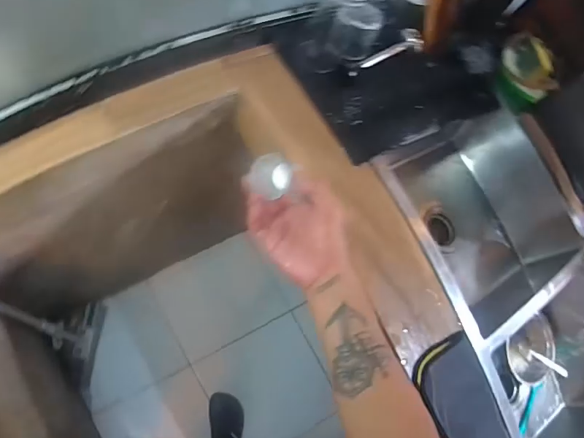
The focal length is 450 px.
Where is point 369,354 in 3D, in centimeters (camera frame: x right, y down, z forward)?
(8.8, 14.4, 47.3)

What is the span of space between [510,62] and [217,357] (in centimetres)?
124.8

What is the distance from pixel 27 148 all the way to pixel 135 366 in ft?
3.19

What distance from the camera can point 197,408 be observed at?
135.6 centimetres

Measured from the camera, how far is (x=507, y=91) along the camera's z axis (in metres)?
0.90

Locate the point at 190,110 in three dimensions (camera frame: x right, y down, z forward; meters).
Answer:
(-0.159, -0.180, 0.710)

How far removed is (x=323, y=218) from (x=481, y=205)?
65.0cm

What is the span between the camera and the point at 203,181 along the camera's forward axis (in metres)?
0.97

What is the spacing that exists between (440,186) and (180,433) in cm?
110.1

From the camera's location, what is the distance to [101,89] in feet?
2.11

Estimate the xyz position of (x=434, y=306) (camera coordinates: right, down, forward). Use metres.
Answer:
(0.233, 0.133, 0.692)

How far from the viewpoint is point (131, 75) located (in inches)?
26.26

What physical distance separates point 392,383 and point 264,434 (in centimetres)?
112.1

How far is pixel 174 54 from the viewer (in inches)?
27.01

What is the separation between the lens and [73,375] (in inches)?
46.34

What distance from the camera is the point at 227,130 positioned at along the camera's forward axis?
81.0 centimetres

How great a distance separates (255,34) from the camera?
76.0 centimetres

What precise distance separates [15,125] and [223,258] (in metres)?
1.04
